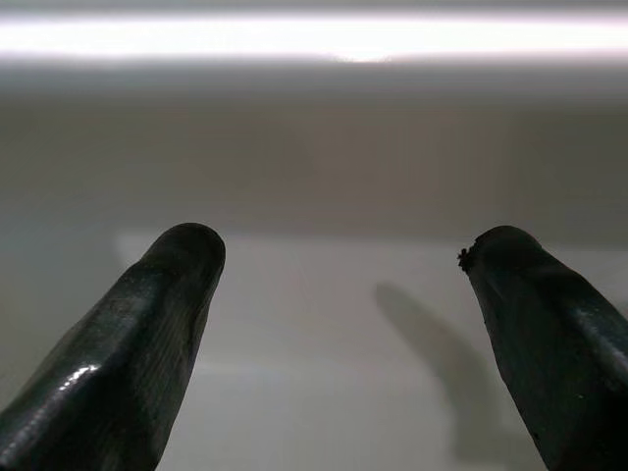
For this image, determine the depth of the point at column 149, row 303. About 6.3 centimeters
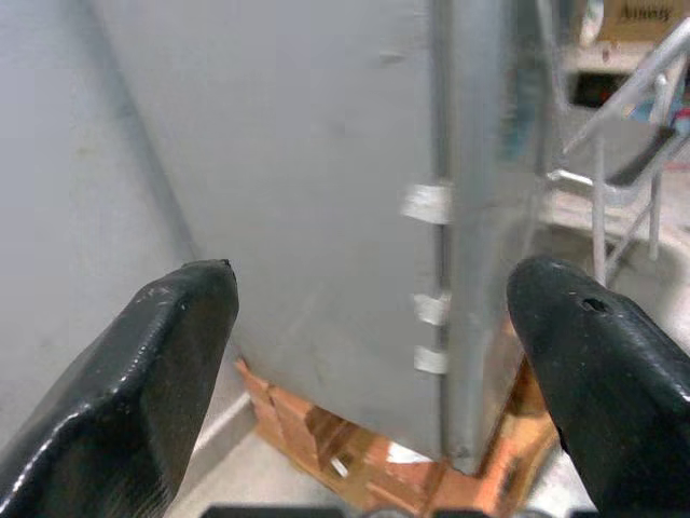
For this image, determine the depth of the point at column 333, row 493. About 91.7 centimeters
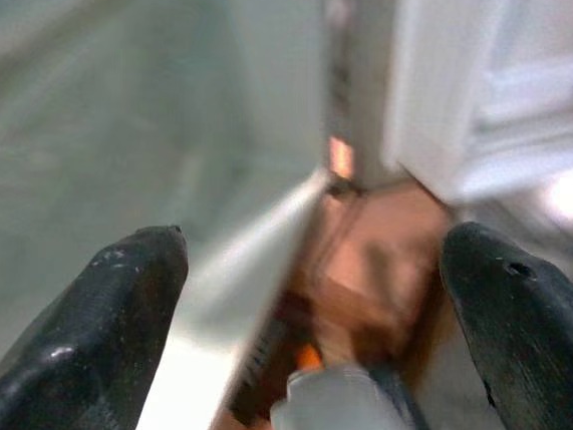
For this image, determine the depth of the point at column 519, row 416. About 7.3 centimeters
